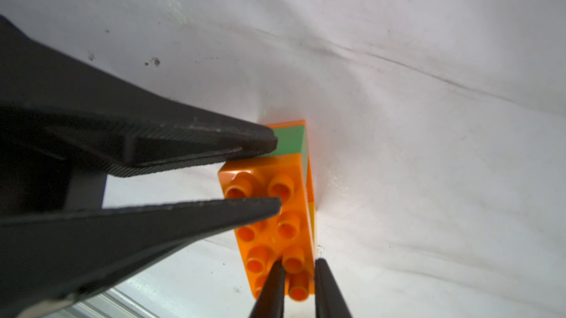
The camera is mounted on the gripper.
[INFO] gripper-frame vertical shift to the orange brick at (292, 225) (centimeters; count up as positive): 2.8
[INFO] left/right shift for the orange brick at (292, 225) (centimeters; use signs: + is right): -0.3
